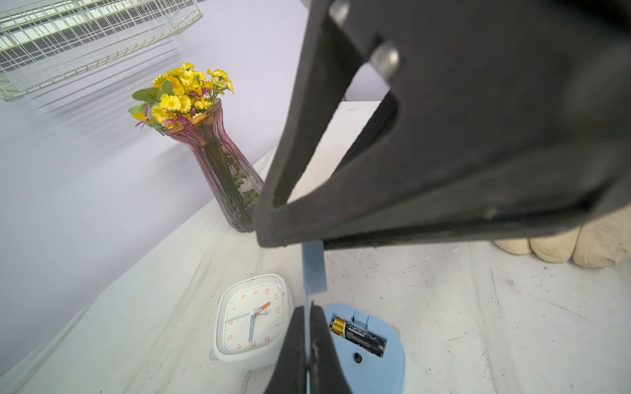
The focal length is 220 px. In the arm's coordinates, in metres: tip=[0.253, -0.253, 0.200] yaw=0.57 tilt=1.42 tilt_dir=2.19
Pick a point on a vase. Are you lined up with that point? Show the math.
Vase: pixel (222, 164)
Spot straight below the gripper: (310, 319)
Error right in the picture ≈ -0.163 m
Error up in the picture ≈ 0.276 m
Picture right, in the arm's axes = (cos(yaw), sin(yaw)) = (cos(0.57), sin(0.57)) = (0.842, 0.540)
Picture up, in the arm's axes = (-sin(yaw), cos(yaw)) = (-0.540, 0.842)
Move = error right × picture right + error up × picture up = -0.163 × (0.842, 0.540) + 0.276 × (-0.540, 0.842) = (-0.286, 0.144) m
New position = tip + move = (0.253, -0.253) + (-0.286, 0.144) = (-0.033, -0.109) m
Length of the move = √((-0.286)² + 0.144²) = 0.320 m
Lined up (within 0.02 m)? 0.320 ≥ 0.02, so no
